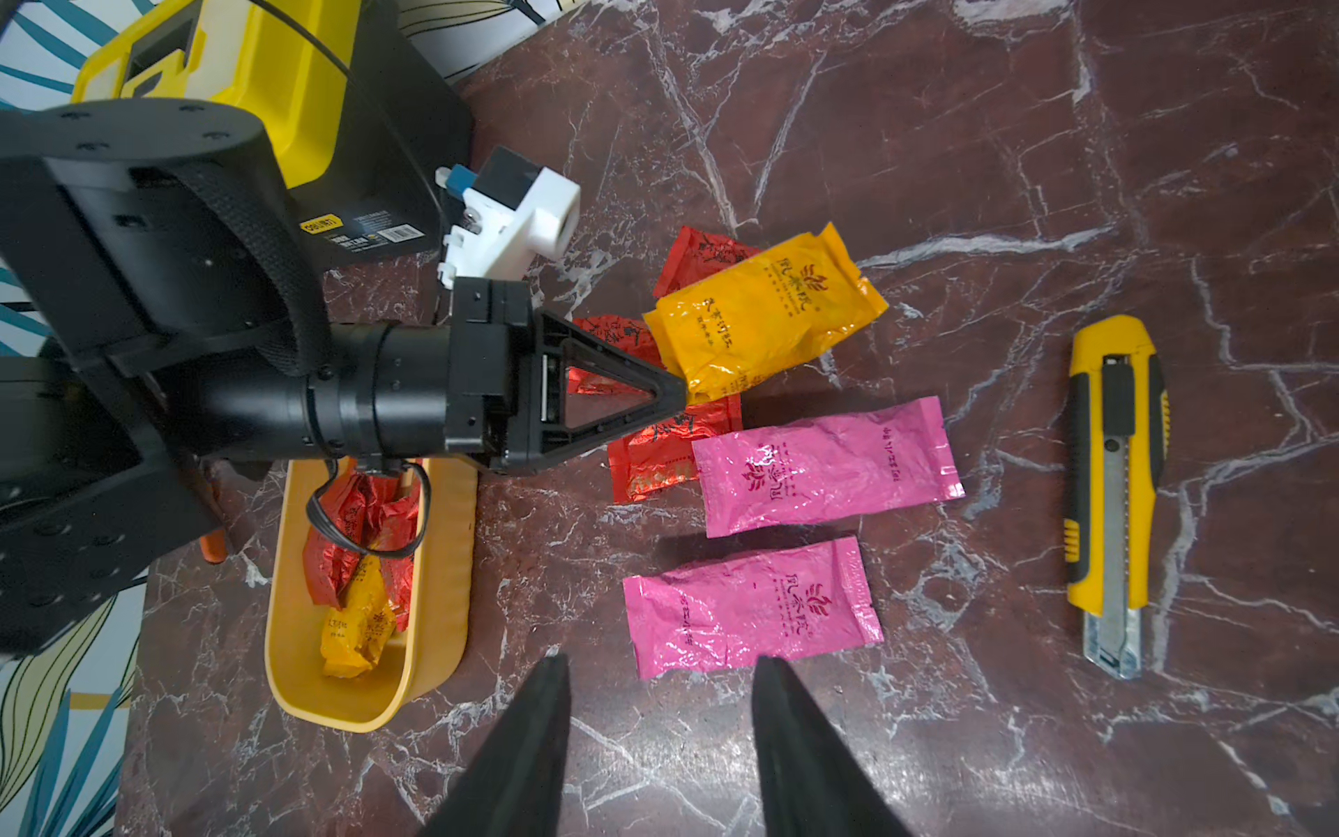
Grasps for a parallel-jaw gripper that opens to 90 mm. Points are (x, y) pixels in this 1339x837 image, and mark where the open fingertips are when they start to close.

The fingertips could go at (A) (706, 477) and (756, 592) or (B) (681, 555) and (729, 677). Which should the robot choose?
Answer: B

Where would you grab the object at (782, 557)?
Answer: [[684, 545], [750, 679]]

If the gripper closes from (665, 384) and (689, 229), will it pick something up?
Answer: No

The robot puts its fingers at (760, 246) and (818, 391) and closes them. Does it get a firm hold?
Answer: Yes

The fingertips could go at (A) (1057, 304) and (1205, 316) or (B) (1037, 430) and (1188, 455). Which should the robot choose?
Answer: B

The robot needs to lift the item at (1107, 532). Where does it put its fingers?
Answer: [[1038, 481], [1179, 498]]

